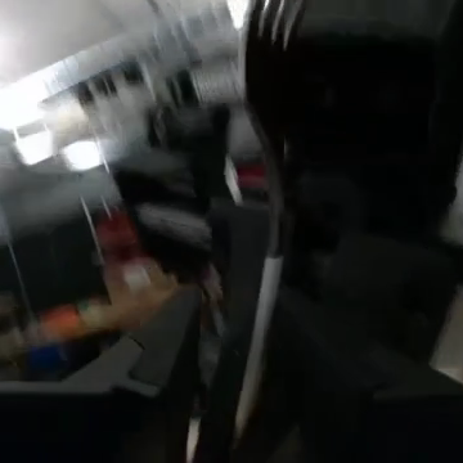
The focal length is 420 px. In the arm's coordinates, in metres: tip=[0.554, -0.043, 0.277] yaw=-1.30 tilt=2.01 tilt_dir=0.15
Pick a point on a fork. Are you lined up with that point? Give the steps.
Fork: pixel (265, 290)
Where the gripper would land if it went straight down: (248, 330)
Error right in the picture ≈ 0.006 m
Error up in the picture ≈ 0.000 m
Picture right, in the arm's axes = (cos(yaw), sin(yaw)) = (cos(-1.30), sin(-1.30)) = (0.267, -0.964)
Picture up, in the arm's axes = (-sin(yaw), cos(yaw)) = (0.964, 0.267)
Move = error right × picture right + error up × picture up = 0.006 × (0.267, -0.964) + 0.000 × (0.964, 0.267) = (0.002, -0.006) m
Goal = tip + move = (0.554, -0.043) + (0.002, -0.006) = (0.556, -0.049) m
Length of the move = √(0.002² + (-0.006)²) = 0.006 m
Lined up (within 0.02 m)? 0.006 < 0.02, so yes
